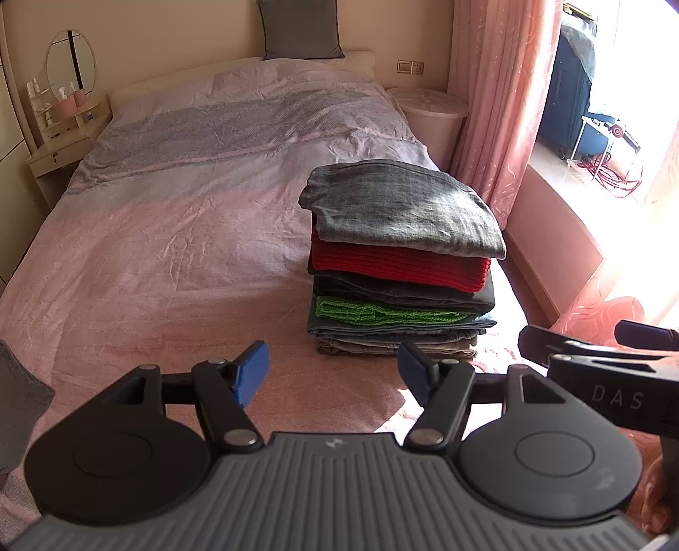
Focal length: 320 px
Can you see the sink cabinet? no
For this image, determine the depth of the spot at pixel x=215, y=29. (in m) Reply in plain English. Looking through the camera, the spot at pixel x=215, y=29 is about 1.31 meters away.
